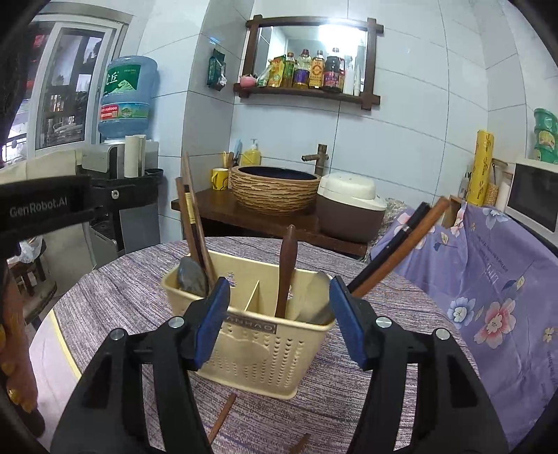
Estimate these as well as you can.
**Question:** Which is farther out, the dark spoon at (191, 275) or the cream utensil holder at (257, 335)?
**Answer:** The dark spoon

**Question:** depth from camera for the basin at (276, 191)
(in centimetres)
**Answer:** 73.1 cm

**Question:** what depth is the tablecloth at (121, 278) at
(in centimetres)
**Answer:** 34.2 cm

